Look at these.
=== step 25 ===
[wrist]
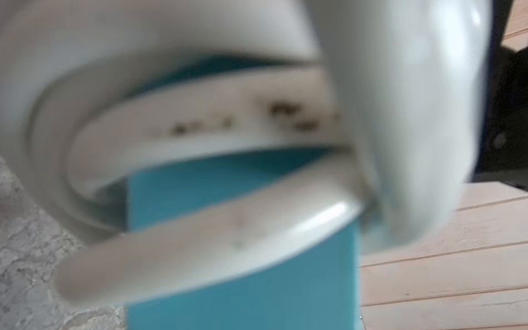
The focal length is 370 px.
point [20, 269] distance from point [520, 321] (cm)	74.4
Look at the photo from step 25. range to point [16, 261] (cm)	11.2
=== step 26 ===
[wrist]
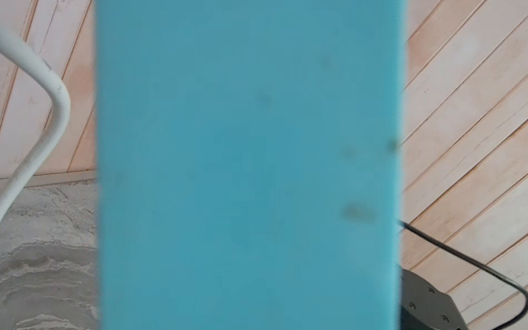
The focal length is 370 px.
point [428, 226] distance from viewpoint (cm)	75.8
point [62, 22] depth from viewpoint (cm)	46.0
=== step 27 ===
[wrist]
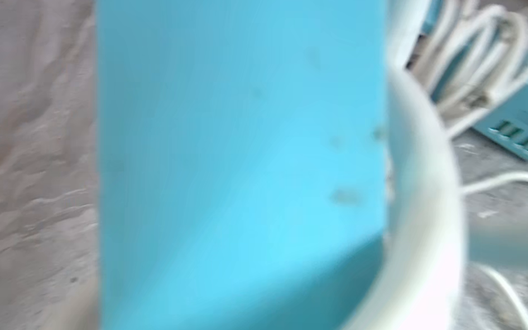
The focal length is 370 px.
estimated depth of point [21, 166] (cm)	29.4
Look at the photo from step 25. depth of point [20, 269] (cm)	11.3
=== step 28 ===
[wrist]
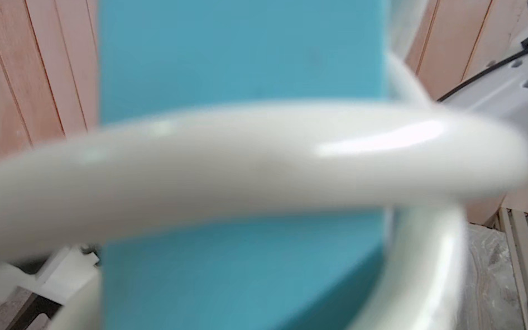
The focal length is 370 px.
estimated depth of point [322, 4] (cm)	4.9
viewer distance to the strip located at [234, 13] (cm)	4.8
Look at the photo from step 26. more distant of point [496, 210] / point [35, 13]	point [496, 210]
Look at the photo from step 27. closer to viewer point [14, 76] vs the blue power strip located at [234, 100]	blue power strip located at [234, 100]
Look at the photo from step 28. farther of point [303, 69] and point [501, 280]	point [501, 280]
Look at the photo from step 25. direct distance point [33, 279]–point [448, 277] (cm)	65.7
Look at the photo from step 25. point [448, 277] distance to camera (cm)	63.1
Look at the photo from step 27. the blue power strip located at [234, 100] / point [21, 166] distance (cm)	31.1
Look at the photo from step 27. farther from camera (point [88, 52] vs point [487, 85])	point [88, 52]
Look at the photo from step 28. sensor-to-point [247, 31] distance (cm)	4.8
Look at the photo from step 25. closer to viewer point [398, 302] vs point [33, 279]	point [33, 279]
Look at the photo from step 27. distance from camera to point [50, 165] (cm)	29.6
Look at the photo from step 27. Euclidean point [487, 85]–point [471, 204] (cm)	8.5
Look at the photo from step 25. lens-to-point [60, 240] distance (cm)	12.9
